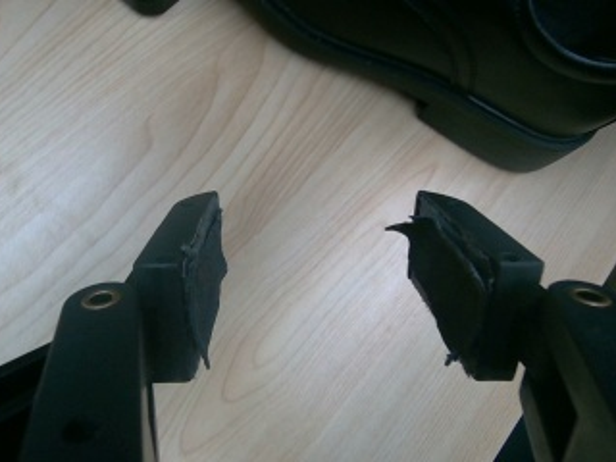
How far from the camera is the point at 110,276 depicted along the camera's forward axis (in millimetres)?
201

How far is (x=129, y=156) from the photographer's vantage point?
0.701ft

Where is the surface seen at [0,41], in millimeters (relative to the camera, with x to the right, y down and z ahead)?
(-161, -99, 209)

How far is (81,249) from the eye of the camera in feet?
0.66

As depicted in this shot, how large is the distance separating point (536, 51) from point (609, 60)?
2.9cm

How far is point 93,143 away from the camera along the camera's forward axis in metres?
0.21

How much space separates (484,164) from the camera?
260 millimetres

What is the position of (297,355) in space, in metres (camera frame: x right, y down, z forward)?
(-0.006, 0.064, 0.215)

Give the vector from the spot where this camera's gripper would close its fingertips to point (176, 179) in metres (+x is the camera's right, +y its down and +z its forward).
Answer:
(-0.074, -0.029, 0.105)

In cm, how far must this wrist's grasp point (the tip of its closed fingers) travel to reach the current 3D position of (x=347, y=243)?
12.1

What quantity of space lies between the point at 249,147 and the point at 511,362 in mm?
177

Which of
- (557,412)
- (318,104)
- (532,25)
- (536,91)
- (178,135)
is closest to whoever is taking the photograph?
(557,412)

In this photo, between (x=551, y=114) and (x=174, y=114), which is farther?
(x=174, y=114)

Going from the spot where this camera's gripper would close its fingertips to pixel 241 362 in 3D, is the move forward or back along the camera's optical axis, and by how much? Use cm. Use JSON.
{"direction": "forward", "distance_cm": 9.6}

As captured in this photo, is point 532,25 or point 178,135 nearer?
point 532,25

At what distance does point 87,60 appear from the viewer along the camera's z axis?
0.714ft

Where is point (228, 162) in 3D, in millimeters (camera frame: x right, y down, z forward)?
(-44, -37, 225)

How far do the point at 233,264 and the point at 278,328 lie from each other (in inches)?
1.57

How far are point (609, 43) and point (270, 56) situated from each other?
0.17 m

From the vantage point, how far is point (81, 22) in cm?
22.1

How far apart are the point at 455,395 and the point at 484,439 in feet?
0.09

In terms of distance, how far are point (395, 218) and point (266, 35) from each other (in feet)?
0.43

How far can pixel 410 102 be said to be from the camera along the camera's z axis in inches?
10.09

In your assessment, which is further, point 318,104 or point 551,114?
point 318,104

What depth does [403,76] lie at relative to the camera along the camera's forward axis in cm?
22.6

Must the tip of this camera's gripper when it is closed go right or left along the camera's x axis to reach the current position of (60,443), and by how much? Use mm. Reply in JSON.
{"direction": "left", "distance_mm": 33}

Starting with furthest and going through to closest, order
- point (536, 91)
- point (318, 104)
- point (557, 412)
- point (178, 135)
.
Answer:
point (318, 104) → point (178, 135) → point (536, 91) → point (557, 412)
